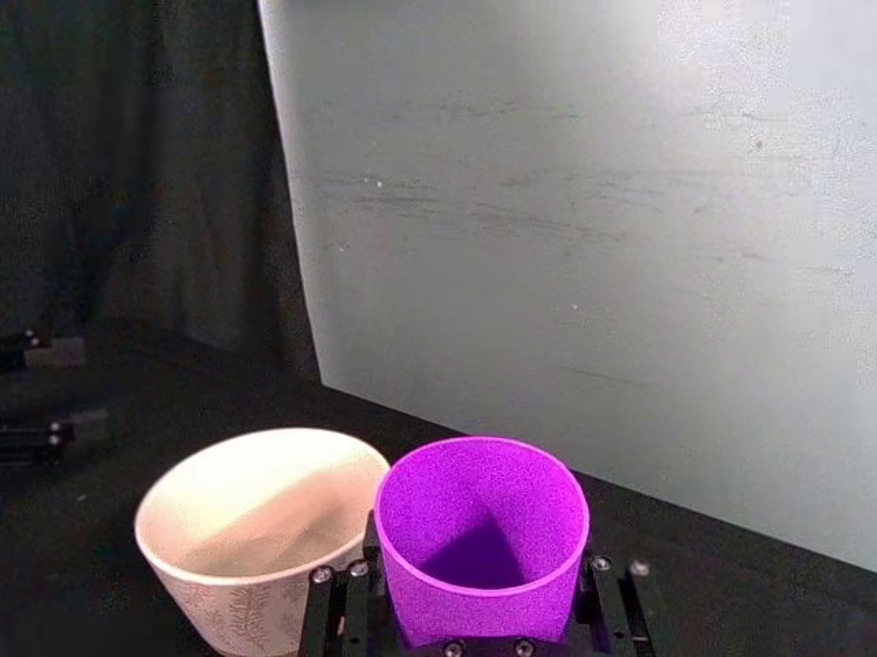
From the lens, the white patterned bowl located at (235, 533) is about 33.6 cm away.
